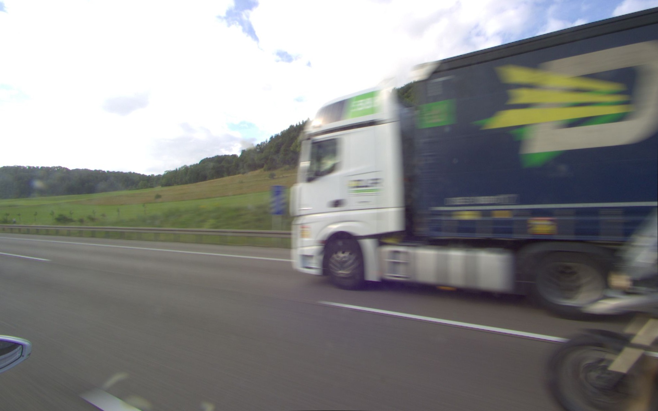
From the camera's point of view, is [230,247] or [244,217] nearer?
[230,247]

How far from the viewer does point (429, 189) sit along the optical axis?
579 cm

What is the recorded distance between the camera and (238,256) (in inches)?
479

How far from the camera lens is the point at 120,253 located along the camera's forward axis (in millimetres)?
13125

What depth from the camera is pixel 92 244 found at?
1758cm

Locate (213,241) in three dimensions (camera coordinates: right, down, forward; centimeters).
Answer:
(-653, 161, 1899)

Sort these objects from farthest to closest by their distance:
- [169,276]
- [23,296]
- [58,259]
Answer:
[58,259] → [169,276] → [23,296]

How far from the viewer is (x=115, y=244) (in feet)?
56.7

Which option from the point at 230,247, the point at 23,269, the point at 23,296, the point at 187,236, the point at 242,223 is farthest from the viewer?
the point at 242,223

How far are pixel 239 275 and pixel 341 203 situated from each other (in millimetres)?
3408

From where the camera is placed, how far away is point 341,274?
6691mm

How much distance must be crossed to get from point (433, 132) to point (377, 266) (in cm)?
294

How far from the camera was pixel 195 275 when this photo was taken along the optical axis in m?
8.37

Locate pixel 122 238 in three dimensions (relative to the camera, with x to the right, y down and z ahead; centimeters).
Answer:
(-1369, 168, 2222)

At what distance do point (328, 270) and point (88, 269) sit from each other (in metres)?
7.25

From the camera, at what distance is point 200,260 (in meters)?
11.0

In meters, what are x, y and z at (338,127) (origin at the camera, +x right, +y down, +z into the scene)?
(0.19, -1.64, 6.79)

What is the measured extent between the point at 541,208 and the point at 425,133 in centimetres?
211

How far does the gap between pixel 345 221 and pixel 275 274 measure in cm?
285

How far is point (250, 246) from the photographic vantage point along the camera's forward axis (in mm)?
16009

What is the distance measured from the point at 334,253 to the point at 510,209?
3.22 m

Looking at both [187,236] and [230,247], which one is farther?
[187,236]

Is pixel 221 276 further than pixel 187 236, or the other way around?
pixel 187 236
